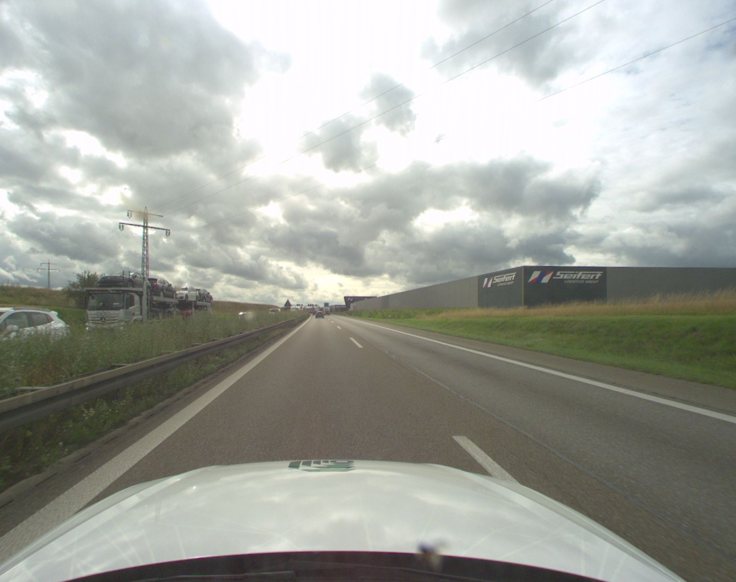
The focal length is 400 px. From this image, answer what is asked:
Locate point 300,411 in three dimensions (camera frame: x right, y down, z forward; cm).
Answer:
(-106, 182, 593)

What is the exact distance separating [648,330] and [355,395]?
12620 millimetres

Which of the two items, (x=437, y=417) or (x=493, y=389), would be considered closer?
(x=437, y=417)

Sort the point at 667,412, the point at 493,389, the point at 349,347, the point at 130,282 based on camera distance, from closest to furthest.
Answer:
the point at 667,412, the point at 493,389, the point at 349,347, the point at 130,282

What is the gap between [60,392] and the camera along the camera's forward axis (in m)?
3.96

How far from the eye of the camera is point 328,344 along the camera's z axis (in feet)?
59.5

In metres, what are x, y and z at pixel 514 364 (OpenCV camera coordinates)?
(3.87, 1.99, 11.41)

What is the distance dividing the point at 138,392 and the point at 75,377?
1516 mm

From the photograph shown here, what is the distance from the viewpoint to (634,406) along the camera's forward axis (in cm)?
660

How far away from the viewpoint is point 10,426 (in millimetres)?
3232

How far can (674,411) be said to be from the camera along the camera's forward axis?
639cm

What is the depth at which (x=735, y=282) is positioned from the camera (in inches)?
760

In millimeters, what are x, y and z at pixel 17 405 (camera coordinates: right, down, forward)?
(-3252, 1040, 3255)

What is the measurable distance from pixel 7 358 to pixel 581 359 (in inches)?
552

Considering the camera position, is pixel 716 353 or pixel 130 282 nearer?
pixel 716 353

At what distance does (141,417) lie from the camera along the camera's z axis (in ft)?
18.1

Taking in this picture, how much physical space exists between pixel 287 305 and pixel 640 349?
47618 mm

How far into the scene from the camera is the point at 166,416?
18.2 ft

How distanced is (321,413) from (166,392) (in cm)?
318

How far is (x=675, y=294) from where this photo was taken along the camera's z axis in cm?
2032

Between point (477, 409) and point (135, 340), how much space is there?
6191 millimetres

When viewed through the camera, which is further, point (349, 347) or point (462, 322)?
point (462, 322)

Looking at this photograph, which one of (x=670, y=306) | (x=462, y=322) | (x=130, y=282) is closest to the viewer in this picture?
(x=670, y=306)
